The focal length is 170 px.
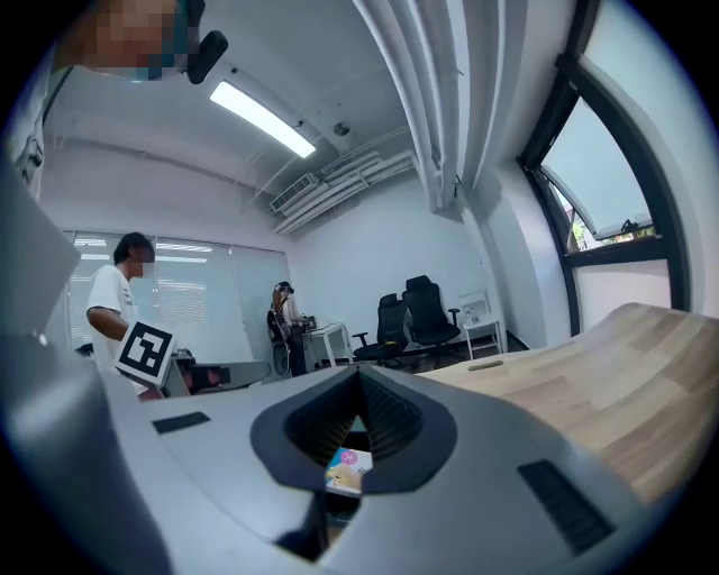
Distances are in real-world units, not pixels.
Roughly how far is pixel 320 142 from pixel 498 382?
3116 mm

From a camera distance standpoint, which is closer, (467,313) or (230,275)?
(467,313)

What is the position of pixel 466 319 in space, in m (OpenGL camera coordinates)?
(1.251, -0.426, -1.779)

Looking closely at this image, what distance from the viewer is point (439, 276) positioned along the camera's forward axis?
231.5cm

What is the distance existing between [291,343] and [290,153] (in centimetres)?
288.3

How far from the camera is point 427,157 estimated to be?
1.147m

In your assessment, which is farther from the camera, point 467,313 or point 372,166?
point 372,166

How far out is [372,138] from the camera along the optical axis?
2.171 m

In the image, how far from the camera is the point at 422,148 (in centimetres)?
104.8

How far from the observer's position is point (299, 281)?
11.166 feet

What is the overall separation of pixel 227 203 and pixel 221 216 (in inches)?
11.38

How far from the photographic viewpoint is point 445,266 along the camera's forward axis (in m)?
2.280

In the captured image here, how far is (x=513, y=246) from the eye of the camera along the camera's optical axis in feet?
3.992

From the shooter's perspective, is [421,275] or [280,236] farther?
[280,236]

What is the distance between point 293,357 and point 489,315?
262.9cm

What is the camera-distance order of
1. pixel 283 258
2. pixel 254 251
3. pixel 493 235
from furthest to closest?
pixel 283 258 → pixel 254 251 → pixel 493 235

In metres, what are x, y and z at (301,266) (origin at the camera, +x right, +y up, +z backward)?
(-1.217, 0.346, -3.388)

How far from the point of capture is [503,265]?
63.33 inches

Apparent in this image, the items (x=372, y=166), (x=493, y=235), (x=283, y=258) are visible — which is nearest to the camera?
(x=493, y=235)

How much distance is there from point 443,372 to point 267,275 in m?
3.056

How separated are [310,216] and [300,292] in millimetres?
1530

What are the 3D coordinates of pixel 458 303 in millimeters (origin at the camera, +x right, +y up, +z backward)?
(1399, -290, -2197)

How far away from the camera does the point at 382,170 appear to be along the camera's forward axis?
2.262 meters
